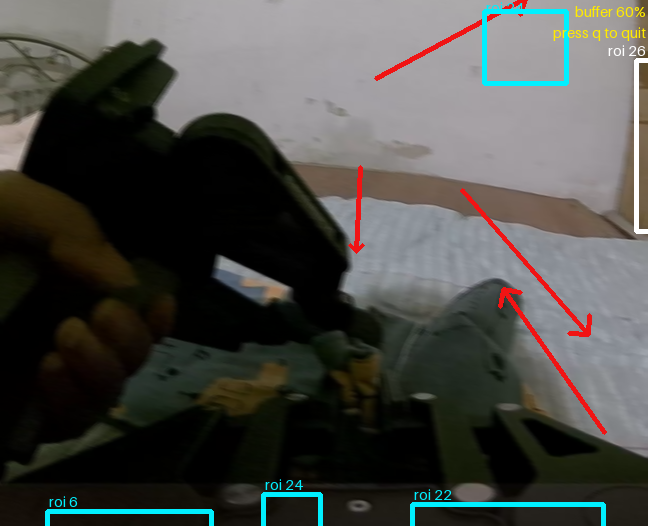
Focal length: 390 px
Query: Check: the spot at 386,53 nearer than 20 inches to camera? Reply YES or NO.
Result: NO
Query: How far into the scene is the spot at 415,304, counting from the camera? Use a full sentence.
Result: The spot at 415,304 sits 13.2 inches from the camera.
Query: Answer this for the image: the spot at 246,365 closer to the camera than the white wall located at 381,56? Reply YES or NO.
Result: YES
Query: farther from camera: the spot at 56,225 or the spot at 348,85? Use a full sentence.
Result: When the spot at 56,225 and the spot at 348,85 are compared by camera distance, the farther is the spot at 348,85.
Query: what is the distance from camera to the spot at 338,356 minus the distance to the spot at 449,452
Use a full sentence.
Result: The additional distance from the camera to the spot at 338,356, beyond the spot at 449,452, is 2.2 inches.
